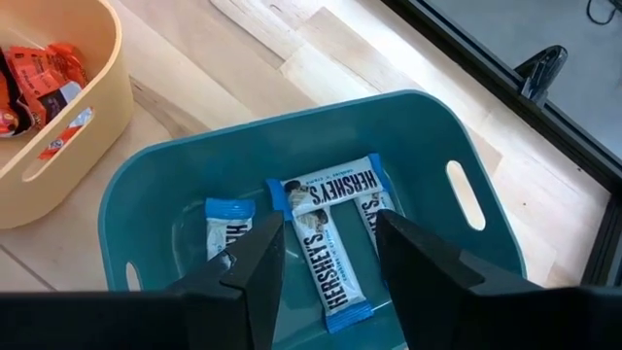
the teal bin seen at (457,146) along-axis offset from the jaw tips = 0.10 meters.
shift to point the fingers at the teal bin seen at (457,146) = Right by 0.08 meters and up by 0.00 meters.
